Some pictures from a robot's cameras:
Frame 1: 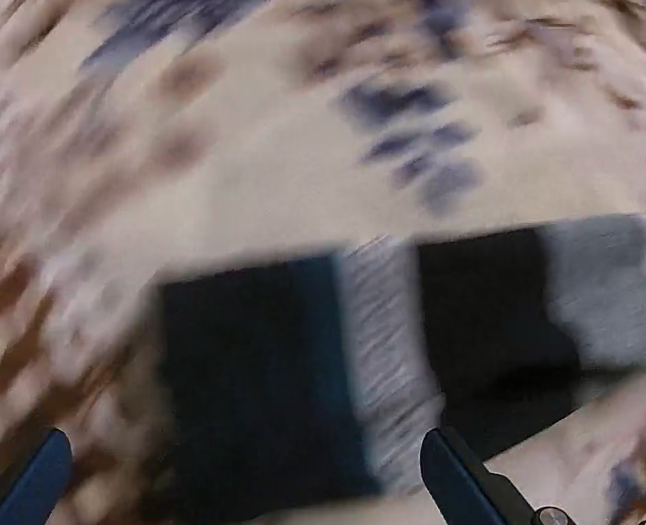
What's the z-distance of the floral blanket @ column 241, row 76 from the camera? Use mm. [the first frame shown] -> Estimated at 190 millimeters.
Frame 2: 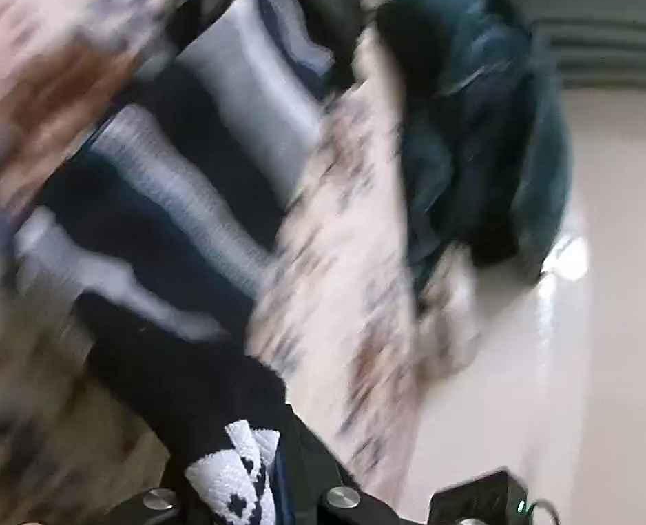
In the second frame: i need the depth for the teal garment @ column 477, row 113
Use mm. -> About 827 millimeters from the camera.
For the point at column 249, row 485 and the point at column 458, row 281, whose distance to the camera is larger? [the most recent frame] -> The point at column 458, row 281 lies farther out.
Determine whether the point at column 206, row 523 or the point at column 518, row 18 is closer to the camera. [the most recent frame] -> The point at column 206, row 523 sits closer.
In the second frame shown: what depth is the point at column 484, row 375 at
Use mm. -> It's 1127 millimeters away.
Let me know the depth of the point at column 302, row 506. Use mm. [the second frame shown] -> It's 75 millimeters away.
